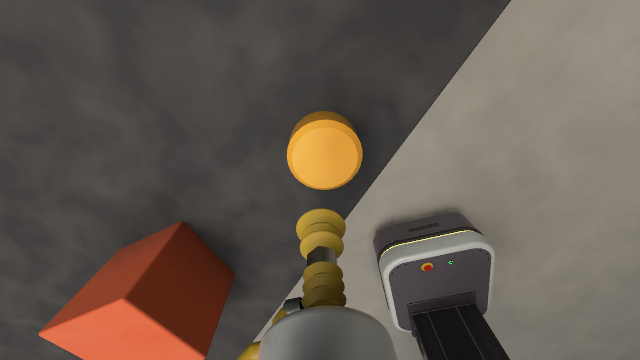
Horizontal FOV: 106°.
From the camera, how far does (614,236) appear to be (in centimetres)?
131.2

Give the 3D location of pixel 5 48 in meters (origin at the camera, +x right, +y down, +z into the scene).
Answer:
(-0.199, -0.083, 0.154)

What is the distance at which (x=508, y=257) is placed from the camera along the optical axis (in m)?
1.373

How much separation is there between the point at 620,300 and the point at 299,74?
2566 mm

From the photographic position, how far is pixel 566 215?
123.8 cm

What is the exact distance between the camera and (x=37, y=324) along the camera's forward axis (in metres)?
0.289

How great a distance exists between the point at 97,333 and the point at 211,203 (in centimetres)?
11.2

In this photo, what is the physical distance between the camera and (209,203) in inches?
8.35

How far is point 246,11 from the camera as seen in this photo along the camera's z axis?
0.147m

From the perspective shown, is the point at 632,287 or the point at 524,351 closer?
the point at 632,287

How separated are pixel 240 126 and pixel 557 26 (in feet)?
3.958

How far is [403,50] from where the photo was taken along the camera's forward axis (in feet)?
0.520

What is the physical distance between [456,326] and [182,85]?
1.348 metres

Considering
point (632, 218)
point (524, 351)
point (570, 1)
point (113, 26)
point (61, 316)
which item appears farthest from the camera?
point (524, 351)

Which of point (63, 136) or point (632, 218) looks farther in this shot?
point (632, 218)

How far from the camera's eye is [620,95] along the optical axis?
0.958m

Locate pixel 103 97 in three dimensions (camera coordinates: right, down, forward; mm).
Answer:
(-150, -57, 169)

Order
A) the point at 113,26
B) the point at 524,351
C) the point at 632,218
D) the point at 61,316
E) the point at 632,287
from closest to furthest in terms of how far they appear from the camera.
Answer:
the point at 113,26
the point at 61,316
the point at 632,218
the point at 632,287
the point at 524,351

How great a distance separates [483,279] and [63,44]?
1392 millimetres

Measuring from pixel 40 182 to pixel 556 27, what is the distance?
1340 millimetres

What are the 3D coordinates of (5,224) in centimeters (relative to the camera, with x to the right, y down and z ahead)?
(-28.3, 4.0, 21.9)

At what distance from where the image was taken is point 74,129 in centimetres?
17.9

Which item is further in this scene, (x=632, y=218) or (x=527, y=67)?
(x=632, y=218)
